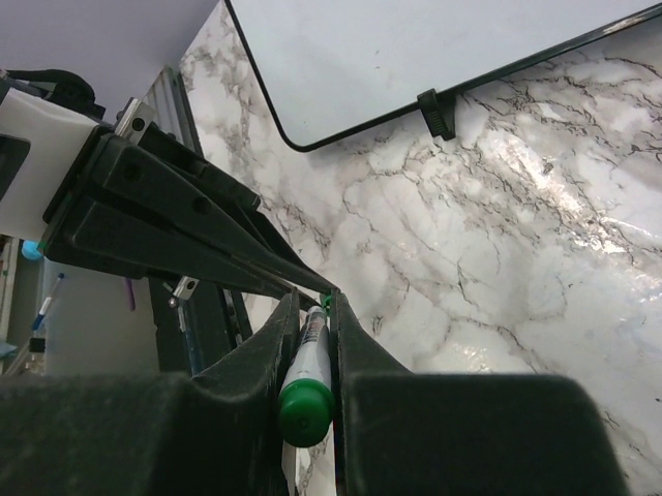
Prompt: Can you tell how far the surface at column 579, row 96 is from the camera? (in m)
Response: About 0.24 meters.

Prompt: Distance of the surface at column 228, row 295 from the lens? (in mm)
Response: The camera is 441 millimeters from the surface at column 228, row 295.

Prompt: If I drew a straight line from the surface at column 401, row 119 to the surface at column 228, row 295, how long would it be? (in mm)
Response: I'd say 255 millimeters.

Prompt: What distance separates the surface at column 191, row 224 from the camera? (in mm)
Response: It's roughly 187 millimeters from the lens.

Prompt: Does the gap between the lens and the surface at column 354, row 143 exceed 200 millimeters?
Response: Yes

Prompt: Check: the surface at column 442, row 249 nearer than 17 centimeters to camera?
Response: No

